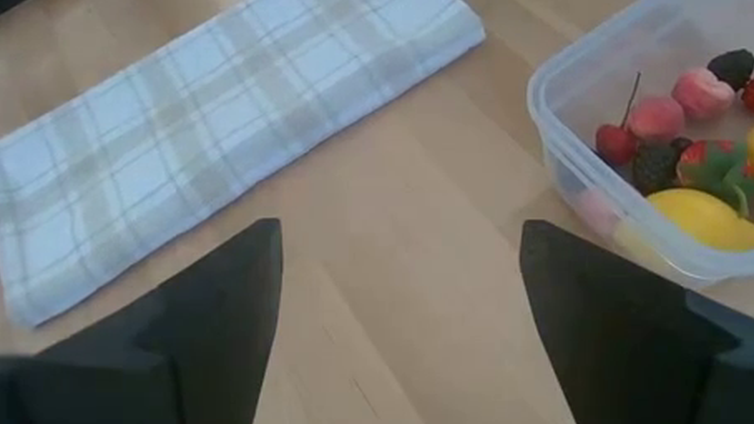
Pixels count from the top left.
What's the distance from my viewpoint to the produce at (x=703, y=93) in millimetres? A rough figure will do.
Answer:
Looking through the camera, the produce at (x=703, y=93) is about 300 millimeters away.
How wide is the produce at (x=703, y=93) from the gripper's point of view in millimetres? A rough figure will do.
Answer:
The real width of the produce at (x=703, y=93) is roughly 30 millimeters.
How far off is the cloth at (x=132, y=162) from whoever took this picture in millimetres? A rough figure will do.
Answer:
The cloth at (x=132, y=162) lies at roughly 374 millimeters from the camera.
